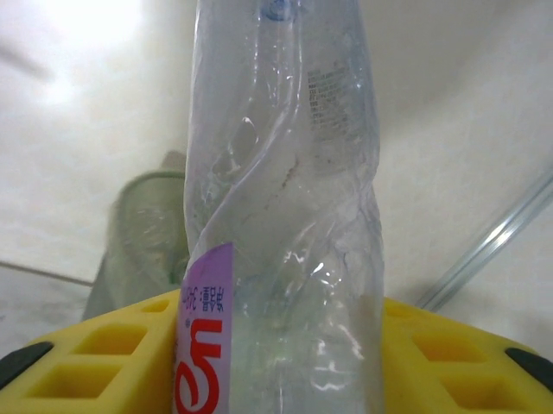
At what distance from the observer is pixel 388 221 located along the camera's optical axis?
2.134ft

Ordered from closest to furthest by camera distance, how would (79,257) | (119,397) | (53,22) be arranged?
(119,397) < (53,22) < (79,257)

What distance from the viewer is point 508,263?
709 mm

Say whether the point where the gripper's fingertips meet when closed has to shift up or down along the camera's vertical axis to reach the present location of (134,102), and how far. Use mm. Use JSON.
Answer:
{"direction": "up", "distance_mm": 164}

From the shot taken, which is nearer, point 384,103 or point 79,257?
point 384,103

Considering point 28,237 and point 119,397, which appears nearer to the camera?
point 119,397

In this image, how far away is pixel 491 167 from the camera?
628 millimetres

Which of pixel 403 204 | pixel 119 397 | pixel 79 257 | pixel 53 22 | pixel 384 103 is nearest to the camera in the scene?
pixel 119 397

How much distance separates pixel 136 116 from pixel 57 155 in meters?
0.123

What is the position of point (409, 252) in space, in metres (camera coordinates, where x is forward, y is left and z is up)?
(0.714, -0.285, -0.099)

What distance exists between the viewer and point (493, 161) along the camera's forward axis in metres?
0.621

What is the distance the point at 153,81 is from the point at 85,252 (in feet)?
1.007

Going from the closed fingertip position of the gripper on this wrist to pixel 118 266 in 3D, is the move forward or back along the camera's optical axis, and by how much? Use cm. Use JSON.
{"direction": "forward", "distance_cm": 19.8}

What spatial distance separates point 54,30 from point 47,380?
44.7 cm

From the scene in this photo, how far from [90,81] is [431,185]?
0.569m

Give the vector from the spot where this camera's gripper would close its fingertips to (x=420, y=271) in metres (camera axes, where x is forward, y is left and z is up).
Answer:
(0.665, -0.326, -0.119)

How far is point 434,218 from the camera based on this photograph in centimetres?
67.4

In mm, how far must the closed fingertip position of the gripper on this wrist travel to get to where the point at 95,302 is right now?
359

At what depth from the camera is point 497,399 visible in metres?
0.061

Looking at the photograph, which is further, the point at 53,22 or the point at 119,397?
the point at 53,22

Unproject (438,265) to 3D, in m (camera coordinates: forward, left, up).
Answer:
(0.762, -0.370, -0.135)

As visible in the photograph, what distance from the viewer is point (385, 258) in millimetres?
708

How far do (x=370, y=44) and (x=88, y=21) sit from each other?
0.349m

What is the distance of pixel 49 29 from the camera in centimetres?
37.7

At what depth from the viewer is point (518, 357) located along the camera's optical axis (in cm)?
6.2

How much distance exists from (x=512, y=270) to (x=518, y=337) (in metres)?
0.133

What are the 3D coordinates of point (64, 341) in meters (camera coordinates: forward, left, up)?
(0.066, 0.042, -0.027)
